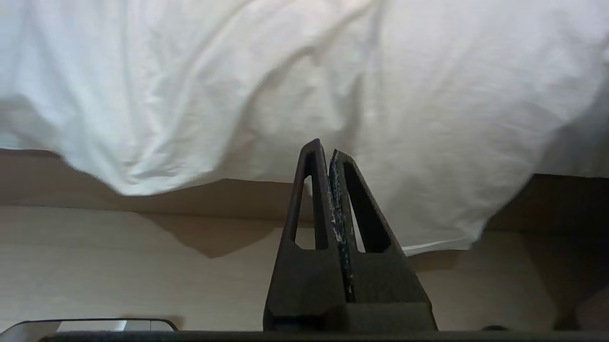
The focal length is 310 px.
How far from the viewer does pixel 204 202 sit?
2.755 ft

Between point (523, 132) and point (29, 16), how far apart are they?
0.73 metres

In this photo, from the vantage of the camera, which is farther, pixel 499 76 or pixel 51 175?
pixel 51 175

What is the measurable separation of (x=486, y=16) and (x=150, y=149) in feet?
1.62

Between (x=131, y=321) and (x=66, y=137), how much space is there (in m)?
0.47

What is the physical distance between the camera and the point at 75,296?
0.74 meters

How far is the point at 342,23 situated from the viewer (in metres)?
0.44

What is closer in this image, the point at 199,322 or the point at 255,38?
the point at 255,38

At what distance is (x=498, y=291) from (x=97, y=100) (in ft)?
2.97

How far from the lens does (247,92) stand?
430mm

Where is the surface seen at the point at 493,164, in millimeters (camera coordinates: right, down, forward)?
(266, -12, 438)

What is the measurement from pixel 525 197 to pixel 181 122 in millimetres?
775

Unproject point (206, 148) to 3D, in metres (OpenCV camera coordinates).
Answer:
(-0.149, -0.035, 0.457)

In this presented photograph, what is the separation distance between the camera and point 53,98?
0.42m

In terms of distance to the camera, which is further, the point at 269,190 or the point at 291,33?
the point at 269,190

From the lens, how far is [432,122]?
0.40 m

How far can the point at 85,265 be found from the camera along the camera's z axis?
79.4cm

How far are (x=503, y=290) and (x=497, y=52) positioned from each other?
61.0 cm

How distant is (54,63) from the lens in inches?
16.74

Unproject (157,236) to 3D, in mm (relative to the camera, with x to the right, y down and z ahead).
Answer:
(-414, 178, 846)

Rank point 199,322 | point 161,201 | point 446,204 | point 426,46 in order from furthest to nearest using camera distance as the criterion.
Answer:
1. point 161,201
2. point 199,322
3. point 446,204
4. point 426,46

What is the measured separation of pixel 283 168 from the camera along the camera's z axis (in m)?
0.53

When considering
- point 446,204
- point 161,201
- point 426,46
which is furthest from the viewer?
point 161,201
